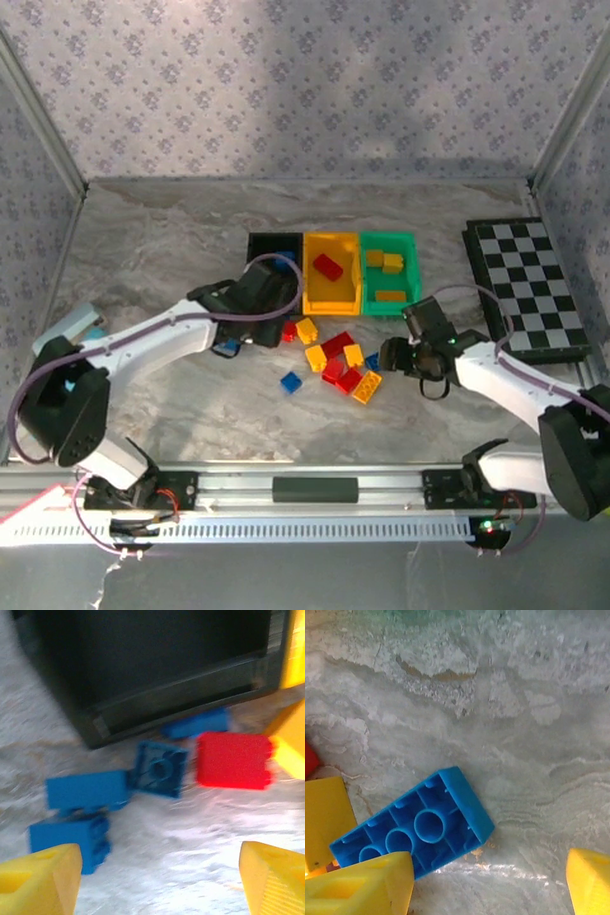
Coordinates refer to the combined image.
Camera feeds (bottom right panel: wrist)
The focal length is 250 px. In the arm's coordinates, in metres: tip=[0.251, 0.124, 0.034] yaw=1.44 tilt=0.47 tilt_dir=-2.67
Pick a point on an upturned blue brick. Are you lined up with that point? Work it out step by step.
Upturned blue brick: at (415, 828)
Spot straight below the gripper: (502, 842)
Error right in the image ≈ -0.029 m
Error up in the image ≈ 0.012 m
Image right, in the arm's axes = (cos(yaw), sin(yaw)) = (cos(1.44), sin(1.44)) = (0.130, 0.991)
Image up, in the arm's axes = (-sin(yaw), cos(yaw)) = (-0.991, 0.130)
Move = error right × image right + error up × image up = -0.029 × (0.130, 0.991) + 0.012 × (-0.991, 0.130) = (-0.016, -0.027) m
Goal = tip + move = (0.251, 0.124) + (-0.016, -0.027) = (0.235, 0.097) m
Distance to move = √((-0.016)² + (-0.027)²) = 0.031 m
Lined up (within 0.02 m)? 0.031 ≥ 0.02, so no
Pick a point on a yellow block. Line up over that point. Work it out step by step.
Yellow block: at (310, 815)
Spot straight below the gripper: (502, 842)
Error right in the image ≈ -0.081 m
Error up in the image ≈ 0.015 m
Image right, in the arm's axes = (cos(yaw), sin(yaw)) = (cos(1.44), sin(1.44)) = (0.130, 0.991)
Image up, in the arm's axes = (-sin(yaw), cos(yaw)) = (-0.991, 0.130)
Move = error right × image right + error up × image up = -0.081 × (0.130, 0.991) + 0.015 × (-0.991, 0.130) = (-0.025, -0.078) m
Goal = tip + move = (0.251, 0.124) + (-0.025, -0.078) = (0.226, 0.046) m
Distance to move = √((-0.025)² + (-0.078)²) = 0.082 m
Lined up before the move (within 0.02 m)? 0.082 ≥ 0.02, so no
